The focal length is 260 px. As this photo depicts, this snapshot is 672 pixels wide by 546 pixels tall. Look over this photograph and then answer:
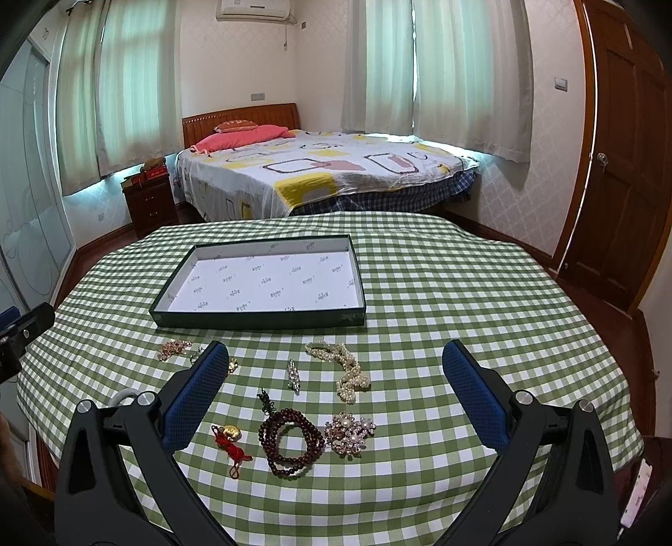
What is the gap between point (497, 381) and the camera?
0.074 m

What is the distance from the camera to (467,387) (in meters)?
0.083

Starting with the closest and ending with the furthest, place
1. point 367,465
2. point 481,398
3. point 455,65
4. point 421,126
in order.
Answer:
1. point 481,398
2. point 367,465
3. point 455,65
4. point 421,126

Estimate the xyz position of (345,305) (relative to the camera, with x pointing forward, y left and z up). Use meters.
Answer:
(0.384, -0.014, -0.052)

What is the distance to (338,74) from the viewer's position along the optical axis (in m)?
2.011

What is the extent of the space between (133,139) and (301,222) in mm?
2288

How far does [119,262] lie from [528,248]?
2.096 m

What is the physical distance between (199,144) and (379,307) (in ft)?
7.738

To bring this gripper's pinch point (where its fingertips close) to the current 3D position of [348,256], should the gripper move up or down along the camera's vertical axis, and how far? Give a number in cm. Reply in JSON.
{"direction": "up", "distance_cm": 6.3}

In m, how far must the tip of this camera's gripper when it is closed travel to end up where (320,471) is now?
0.163

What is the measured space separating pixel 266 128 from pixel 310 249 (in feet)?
7.133

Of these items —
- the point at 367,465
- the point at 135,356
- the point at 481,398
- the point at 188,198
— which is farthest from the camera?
the point at 188,198

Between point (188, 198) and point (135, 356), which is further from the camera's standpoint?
point (188, 198)

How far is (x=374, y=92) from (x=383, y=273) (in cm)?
192.7

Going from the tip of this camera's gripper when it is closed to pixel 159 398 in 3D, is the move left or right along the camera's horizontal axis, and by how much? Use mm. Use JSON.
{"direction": "left", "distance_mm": 58}

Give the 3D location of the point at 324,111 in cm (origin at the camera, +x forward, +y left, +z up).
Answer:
(236.2, 12.3, 167.1)

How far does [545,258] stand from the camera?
1.328 meters

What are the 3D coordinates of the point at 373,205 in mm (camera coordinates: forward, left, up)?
(994, -146, 259)

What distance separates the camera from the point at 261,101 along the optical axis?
237.7cm

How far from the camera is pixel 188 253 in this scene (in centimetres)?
46.3

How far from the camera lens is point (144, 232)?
6.028 feet

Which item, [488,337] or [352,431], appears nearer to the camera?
[352,431]

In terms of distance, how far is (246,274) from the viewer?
0.457 meters

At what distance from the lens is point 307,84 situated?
236.2 centimetres

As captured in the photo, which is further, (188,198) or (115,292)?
(188,198)

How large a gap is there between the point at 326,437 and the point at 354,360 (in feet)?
0.320

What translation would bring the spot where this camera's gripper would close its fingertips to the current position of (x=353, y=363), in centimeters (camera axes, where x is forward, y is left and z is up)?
(16.0, -1.9, -7.2)
